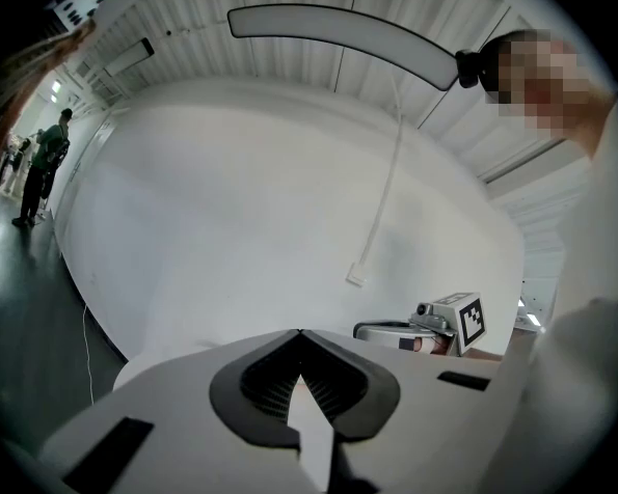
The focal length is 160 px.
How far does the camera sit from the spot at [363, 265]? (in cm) 72.7 cm
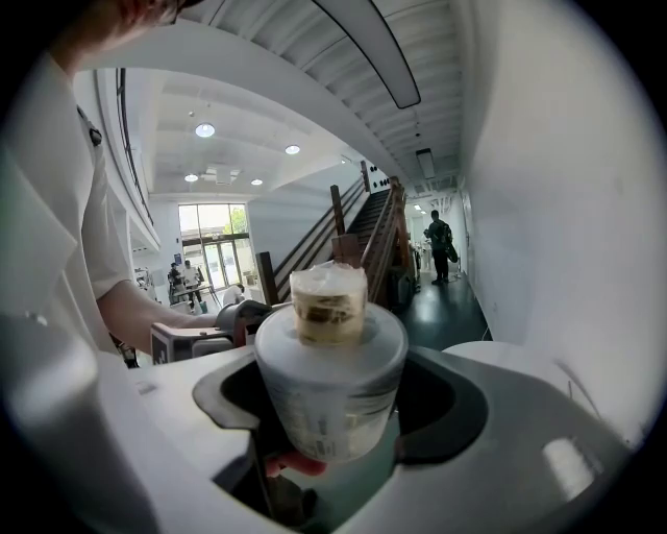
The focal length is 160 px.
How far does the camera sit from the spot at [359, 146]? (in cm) 158.9 cm
